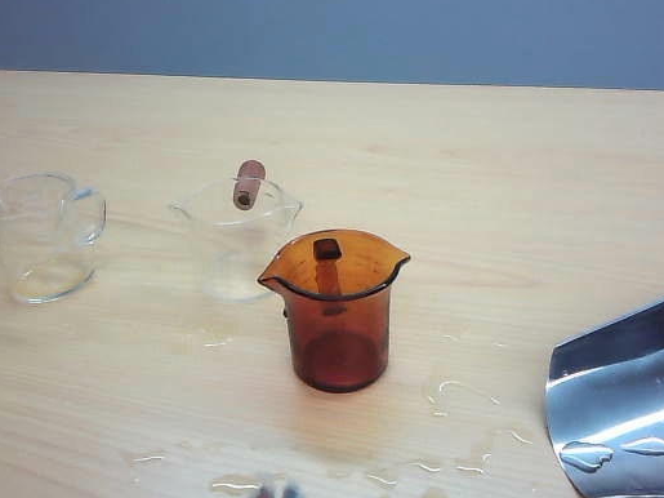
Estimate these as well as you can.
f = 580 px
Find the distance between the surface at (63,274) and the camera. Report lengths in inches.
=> It's roughly 14.9 inches from the lens.
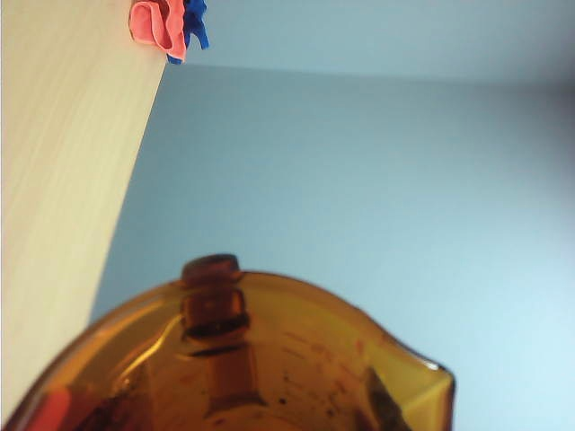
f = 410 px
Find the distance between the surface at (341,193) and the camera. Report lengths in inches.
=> It's roughly 75.9 inches from the lens.
